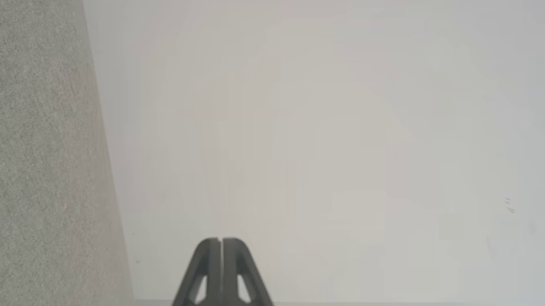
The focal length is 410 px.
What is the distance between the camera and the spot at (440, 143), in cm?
~60 centimetres.

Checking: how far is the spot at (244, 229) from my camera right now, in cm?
~69 centimetres.

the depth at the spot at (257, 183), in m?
~0.66 metres.

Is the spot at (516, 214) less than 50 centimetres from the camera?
No.

